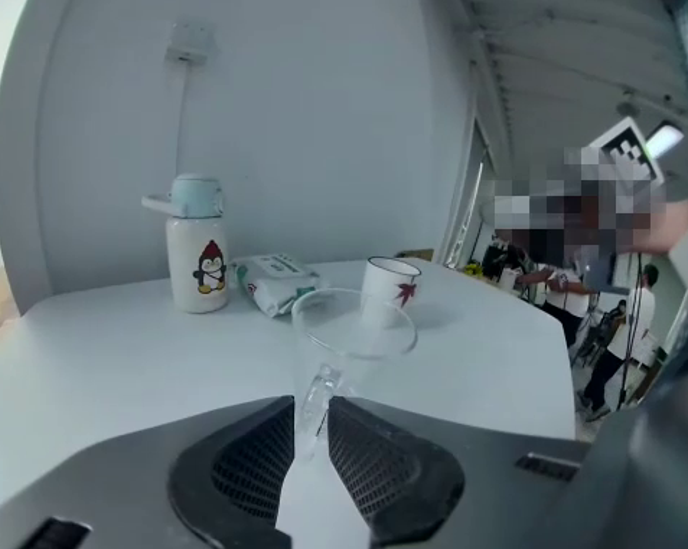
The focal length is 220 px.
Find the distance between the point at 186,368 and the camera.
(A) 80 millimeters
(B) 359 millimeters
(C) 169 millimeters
(C)
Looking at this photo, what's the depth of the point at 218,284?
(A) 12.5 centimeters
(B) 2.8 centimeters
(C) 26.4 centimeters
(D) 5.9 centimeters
(C)
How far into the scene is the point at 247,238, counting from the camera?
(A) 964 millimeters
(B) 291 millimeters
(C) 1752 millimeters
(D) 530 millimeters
(D)
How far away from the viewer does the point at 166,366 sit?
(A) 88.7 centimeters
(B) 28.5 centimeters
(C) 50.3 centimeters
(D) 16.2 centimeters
(D)
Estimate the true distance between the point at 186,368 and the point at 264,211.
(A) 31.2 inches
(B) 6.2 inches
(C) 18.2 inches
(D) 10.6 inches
(C)
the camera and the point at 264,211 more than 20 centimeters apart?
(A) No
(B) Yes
(B)
